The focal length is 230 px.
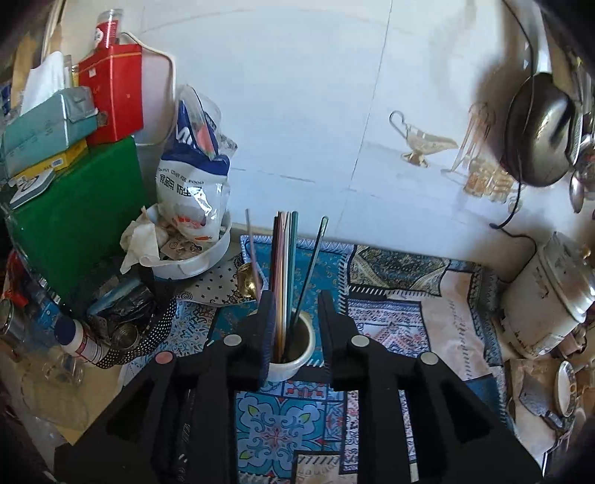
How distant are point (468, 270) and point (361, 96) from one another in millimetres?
471

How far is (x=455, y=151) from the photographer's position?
0.306 metres

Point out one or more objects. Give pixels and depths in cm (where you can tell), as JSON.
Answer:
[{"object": "chopsticks", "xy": [285, 276], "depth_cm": 28.4}, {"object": "white cup", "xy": [294, 359]}, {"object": "worktop", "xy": [428, 320], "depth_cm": 40.4}]

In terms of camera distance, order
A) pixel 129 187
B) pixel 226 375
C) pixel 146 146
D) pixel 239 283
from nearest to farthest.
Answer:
pixel 226 375
pixel 239 283
pixel 129 187
pixel 146 146

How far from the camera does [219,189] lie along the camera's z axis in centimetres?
31.9

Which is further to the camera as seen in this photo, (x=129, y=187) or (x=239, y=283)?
(x=129, y=187)

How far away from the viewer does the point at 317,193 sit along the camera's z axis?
41.1 centimetres

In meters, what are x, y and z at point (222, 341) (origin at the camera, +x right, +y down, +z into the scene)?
(-0.029, 0.039, 0.079)

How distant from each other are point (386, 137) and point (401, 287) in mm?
318

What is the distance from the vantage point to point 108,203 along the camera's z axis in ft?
0.970

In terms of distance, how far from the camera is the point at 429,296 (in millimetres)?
447

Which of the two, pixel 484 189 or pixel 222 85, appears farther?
pixel 484 189

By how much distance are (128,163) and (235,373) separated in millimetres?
430

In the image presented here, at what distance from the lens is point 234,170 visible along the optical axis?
401 mm

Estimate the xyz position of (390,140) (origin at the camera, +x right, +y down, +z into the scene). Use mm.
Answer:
(149, -160, 324)

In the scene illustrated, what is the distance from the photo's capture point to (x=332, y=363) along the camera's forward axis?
7.3 centimetres

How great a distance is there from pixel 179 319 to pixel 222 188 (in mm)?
235

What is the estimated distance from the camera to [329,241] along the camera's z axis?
475mm
